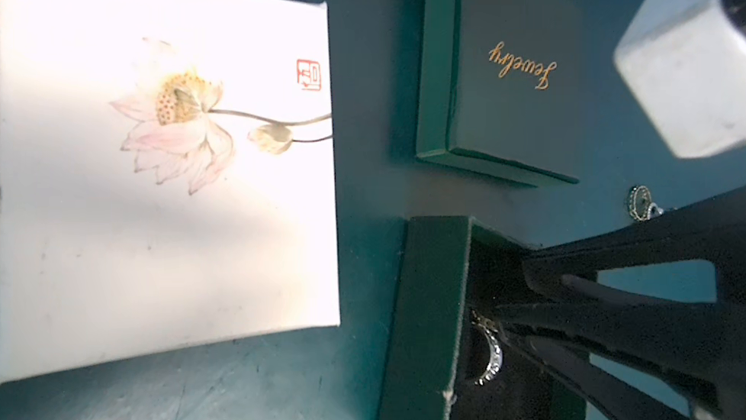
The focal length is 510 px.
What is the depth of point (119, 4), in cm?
12.2
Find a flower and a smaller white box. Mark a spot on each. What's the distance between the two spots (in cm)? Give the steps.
Flower: at (181, 144), depth ≈ 12.6 cm
Smaller white box: at (161, 87), depth ≈ 12.5 cm
Offset in the image plane ≈ 1.4 cm
Depth offset = 12.6 - 12.5 = 0.1 cm
Distance = sqrt(offset in the image plane^2 + depth offset^2) = sqrt(1.4^2 + 0.1^2) = 1.4 cm
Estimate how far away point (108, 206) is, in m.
0.116
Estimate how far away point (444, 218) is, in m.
0.189
